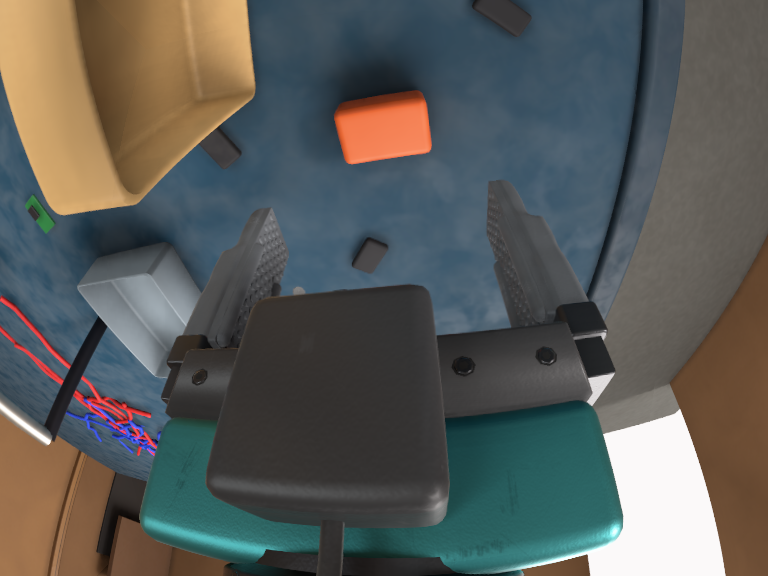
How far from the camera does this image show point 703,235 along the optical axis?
1.158 meters

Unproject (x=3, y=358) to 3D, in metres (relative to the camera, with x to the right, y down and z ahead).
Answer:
(-1.079, 0.200, 0.562)

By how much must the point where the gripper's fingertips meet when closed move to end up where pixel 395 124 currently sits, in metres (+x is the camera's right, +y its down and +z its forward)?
(0.009, -0.072, 0.053)

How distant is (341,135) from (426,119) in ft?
0.183

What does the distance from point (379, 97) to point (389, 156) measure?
4.2cm

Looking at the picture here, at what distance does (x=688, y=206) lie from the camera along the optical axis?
1065 mm

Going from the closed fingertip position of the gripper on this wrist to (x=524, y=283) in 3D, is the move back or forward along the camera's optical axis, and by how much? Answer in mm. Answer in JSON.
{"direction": "back", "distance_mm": 57}

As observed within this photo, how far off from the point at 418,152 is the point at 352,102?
57mm

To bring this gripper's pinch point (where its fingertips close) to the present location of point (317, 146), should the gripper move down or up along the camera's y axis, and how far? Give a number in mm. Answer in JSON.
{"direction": "up", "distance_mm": 75}

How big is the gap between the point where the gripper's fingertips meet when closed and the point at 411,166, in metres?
0.124

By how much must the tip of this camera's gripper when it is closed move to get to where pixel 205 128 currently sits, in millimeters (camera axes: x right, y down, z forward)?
(-92, -52, 0)

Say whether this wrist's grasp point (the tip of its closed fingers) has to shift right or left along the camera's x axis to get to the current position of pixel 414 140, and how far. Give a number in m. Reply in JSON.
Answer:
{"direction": "right", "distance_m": 0.021}

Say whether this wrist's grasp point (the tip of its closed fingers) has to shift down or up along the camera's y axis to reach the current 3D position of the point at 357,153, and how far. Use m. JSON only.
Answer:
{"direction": "up", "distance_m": 0.058}

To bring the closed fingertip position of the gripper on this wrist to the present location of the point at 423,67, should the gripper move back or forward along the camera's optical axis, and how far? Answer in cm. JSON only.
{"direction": "forward", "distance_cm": 5.0}

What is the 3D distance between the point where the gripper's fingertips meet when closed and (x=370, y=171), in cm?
12.4

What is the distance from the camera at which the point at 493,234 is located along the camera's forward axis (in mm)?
144

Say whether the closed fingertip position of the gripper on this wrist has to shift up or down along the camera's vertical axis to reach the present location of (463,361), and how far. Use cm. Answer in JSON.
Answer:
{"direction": "down", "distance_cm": 4.6}

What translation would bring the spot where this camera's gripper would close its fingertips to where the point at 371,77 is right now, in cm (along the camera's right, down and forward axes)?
(-0.7, -11.2, 5.6)

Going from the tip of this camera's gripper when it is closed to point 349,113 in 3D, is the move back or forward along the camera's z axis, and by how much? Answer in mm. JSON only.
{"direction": "forward", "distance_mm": 48}

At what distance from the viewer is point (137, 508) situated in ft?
5.328
